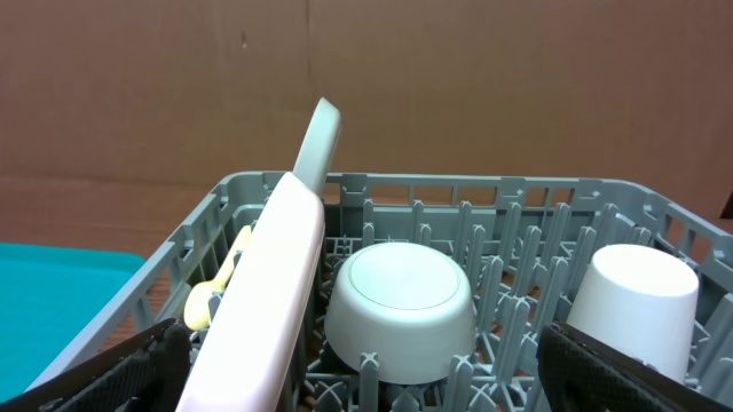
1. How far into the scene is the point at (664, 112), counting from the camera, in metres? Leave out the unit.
0.545
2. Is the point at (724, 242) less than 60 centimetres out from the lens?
Yes.
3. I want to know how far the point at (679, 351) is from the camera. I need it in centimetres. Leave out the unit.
22.8
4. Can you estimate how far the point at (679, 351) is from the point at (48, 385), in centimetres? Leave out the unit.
30.5
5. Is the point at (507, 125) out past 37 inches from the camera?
No.
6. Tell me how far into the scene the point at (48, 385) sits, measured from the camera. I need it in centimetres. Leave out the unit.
6.1
